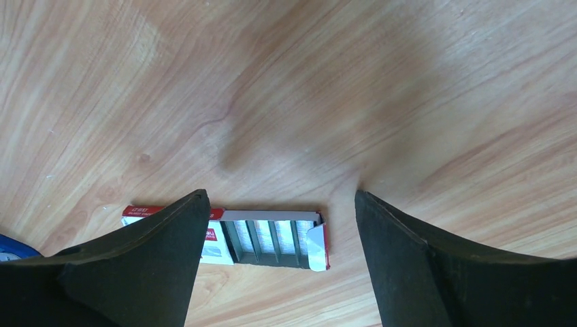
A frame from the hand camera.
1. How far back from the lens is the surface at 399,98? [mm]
119 mm
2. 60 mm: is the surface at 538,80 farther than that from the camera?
yes
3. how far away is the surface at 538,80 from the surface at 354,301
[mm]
163 mm
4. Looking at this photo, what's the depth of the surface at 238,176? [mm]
159 mm
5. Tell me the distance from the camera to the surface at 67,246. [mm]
238 mm
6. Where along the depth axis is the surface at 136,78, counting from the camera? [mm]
139 mm
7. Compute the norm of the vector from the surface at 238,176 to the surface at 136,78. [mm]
69 mm
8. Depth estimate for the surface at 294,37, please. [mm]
114 mm
